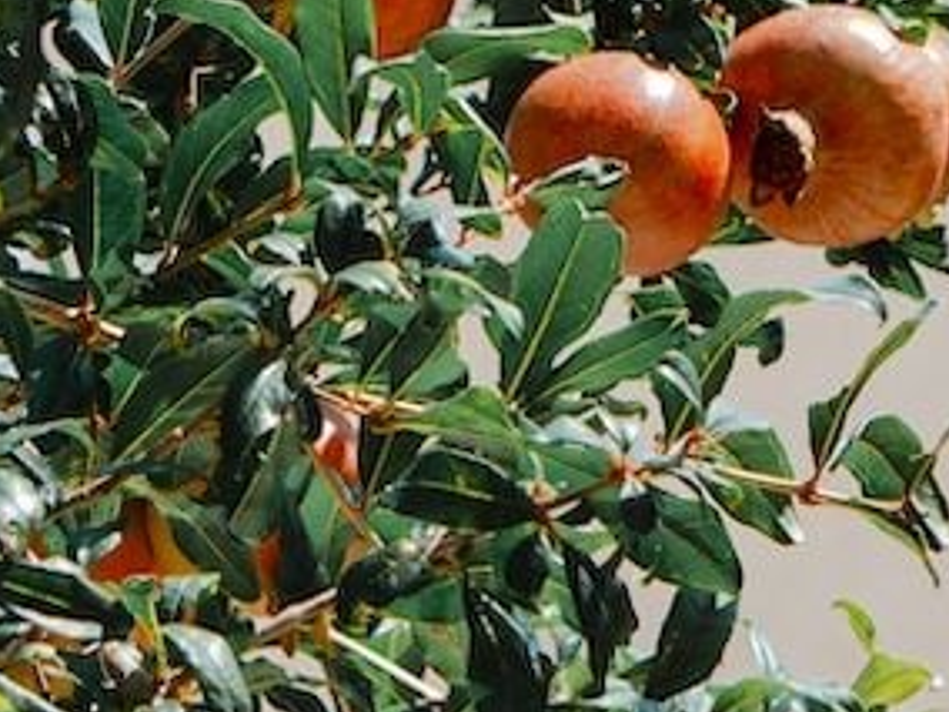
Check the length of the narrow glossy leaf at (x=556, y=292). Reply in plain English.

Best guess, 0.06 m.

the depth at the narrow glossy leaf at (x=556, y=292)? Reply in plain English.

Somewhere near 1.93 m.

